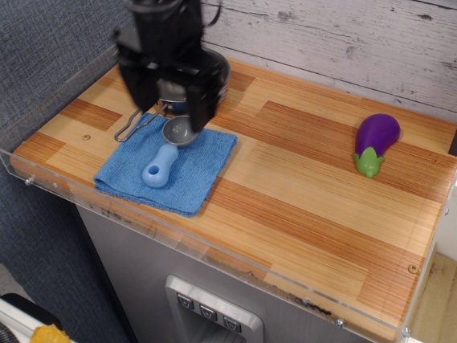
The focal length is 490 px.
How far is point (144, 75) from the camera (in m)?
0.407
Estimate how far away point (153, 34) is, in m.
0.345
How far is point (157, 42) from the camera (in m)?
0.348
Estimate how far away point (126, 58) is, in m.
0.383
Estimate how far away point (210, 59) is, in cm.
35.5
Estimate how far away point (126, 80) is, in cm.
39.4
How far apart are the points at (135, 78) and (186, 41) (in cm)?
5.7
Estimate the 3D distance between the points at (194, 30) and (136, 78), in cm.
6.4
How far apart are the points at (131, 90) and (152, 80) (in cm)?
2.1
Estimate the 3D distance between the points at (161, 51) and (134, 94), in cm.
6.5
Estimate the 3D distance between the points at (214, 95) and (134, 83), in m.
0.073
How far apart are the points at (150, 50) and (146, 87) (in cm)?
5.7
